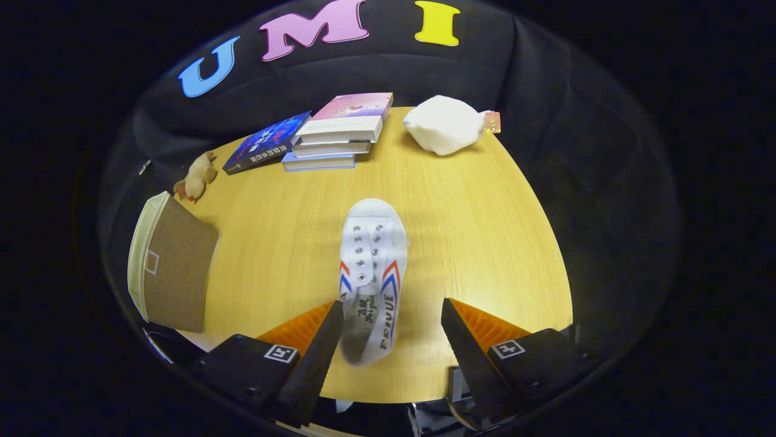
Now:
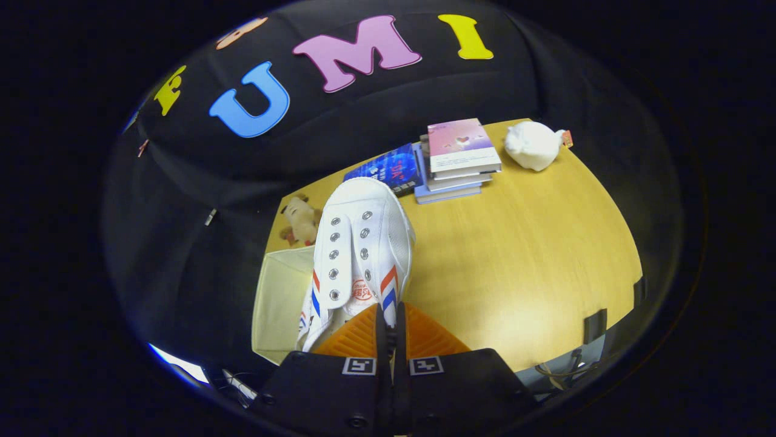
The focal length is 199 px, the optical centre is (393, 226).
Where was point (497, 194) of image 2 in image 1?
[372, 172]
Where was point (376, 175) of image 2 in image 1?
[263, 138]
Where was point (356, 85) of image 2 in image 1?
[292, 55]
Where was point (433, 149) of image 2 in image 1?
[318, 115]
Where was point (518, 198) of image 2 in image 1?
[394, 179]
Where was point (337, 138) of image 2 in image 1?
[258, 102]
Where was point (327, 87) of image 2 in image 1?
[265, 56]
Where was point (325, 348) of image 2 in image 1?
on the gripper
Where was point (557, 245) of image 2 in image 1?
[423, 248]
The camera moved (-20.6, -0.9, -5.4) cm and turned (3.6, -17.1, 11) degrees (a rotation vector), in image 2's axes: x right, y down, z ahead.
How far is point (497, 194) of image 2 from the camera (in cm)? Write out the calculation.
In image 1: (372, 172)
Lens distortion: too large to triangulate
Depth ≈ 43.9 cm
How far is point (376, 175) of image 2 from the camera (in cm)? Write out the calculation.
In image 1: (263, 138)
Lens distortion: too large to triangulate
Depth ≈ 56.6 cm
